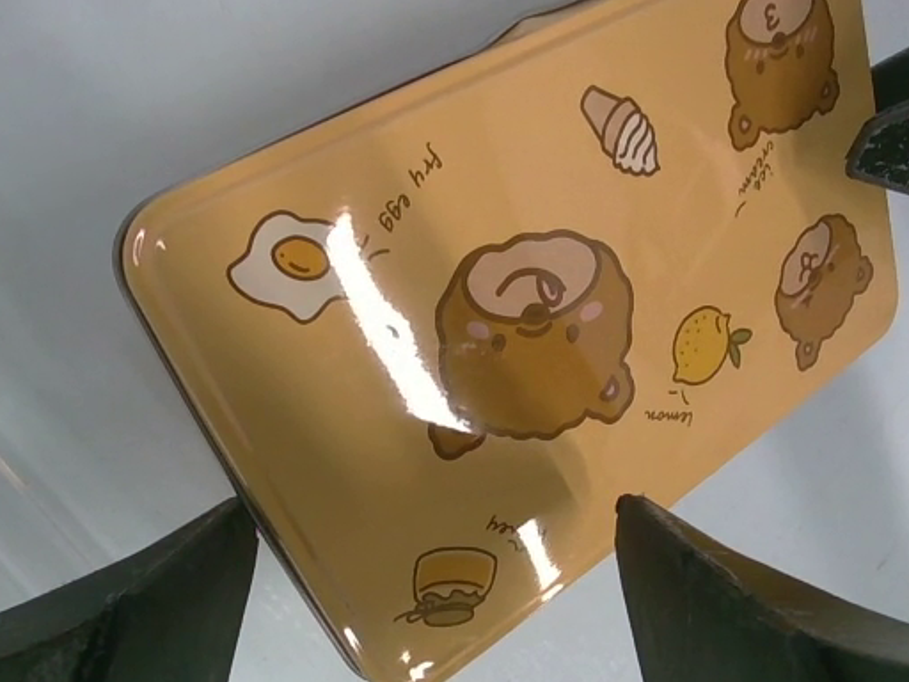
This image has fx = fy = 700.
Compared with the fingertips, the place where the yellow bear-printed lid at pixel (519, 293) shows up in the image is higher.
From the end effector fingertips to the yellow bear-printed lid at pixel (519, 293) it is 49 millimetres.
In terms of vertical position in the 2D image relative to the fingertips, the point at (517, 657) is further down.
